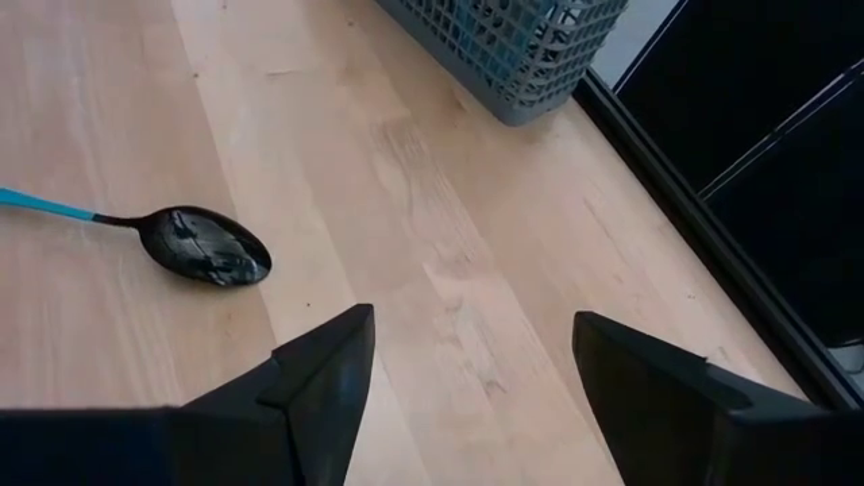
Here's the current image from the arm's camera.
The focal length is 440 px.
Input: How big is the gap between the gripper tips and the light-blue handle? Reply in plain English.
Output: roughly 25.6 cm
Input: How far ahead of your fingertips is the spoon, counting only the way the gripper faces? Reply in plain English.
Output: 11.8 cm forward.
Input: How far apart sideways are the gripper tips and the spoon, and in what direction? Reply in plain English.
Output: It comes to 13.4 cm to the left.
